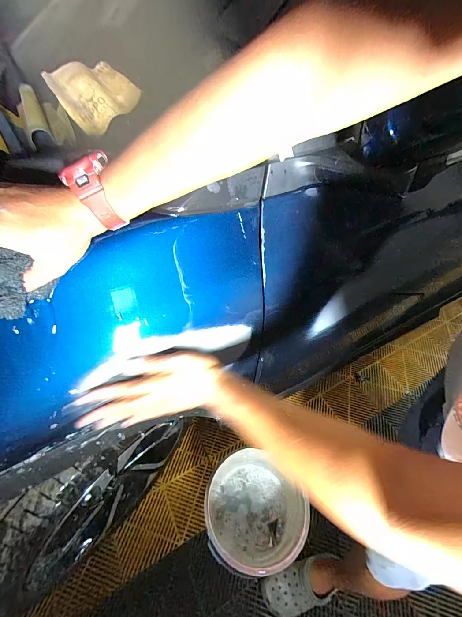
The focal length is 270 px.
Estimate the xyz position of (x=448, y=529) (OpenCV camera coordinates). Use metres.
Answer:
(0.145, 0.147, 0.182)

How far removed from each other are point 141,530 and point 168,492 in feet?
0.461

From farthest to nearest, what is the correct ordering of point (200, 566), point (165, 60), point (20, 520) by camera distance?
1. point (200, 566)
2. point (165, 60)
3. point (20, 520)

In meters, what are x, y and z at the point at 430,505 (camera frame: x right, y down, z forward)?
(0.144, 0.142, 0.198)

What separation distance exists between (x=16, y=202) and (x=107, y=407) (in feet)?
0.890

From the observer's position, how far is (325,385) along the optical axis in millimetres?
1409

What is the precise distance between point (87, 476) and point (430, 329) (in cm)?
183.0

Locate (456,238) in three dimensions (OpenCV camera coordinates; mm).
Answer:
(700, -218, 849)

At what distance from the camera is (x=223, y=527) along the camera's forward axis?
913 mm

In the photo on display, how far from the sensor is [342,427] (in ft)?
1.032

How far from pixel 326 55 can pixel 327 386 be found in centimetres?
140.2

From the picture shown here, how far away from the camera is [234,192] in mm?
380

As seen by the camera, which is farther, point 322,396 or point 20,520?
point 322,396

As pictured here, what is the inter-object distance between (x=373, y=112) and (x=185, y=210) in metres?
0.232

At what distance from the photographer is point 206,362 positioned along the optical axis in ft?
1.322

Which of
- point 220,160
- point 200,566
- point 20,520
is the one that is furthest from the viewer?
point 200,566

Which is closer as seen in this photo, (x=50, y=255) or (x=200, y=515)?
(x=50, y=255)

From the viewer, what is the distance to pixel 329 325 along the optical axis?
635 mm

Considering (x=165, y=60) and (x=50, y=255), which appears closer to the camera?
(x=50, y=255)

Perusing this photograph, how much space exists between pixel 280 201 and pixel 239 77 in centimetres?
22.7

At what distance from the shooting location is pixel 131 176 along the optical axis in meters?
0.274

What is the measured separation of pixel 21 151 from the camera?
0.400 metres

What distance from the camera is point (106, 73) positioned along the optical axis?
43.8 cm
